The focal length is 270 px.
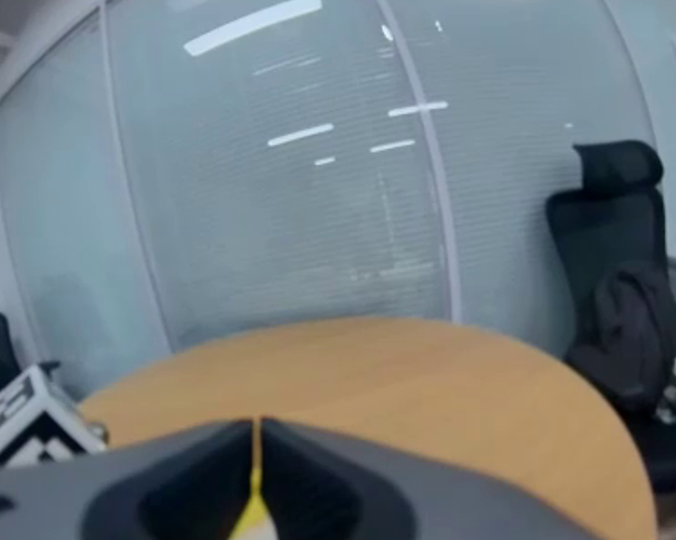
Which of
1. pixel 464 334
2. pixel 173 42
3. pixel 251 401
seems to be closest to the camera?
pixel 251 401

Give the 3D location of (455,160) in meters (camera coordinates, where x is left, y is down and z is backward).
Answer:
(-0.381, -0.341, -0.861)

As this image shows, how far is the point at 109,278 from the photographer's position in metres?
0.908

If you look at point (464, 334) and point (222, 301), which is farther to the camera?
point (222, 301)

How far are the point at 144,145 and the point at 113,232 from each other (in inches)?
15.30

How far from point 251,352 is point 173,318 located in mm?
487

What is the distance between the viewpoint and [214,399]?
18.28 inches

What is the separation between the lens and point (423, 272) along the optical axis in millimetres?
918

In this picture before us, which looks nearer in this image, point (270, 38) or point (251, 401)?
point (251, 401)

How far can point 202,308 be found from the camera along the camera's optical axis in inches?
36.71

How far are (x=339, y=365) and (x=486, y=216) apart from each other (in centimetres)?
68.0

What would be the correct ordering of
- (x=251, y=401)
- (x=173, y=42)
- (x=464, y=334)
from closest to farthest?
1. (x=251, y=401)
2. (x=464, y=334)
3. (x=173, y=42)

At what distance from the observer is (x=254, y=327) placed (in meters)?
0.946

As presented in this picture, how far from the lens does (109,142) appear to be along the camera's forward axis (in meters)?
0.815

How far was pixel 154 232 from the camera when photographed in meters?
0.882

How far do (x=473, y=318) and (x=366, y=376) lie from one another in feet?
1.924

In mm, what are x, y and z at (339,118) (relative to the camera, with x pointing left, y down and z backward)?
(-25, -479, -838)

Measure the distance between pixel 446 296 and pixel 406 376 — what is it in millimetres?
496

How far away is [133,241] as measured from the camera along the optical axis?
883 mm

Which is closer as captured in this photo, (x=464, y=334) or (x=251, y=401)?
(x=251, y=401)

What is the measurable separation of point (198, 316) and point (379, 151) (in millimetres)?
864

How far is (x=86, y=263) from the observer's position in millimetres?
896

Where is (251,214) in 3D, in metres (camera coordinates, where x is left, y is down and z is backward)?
(0.285, -0.191, -0.883)
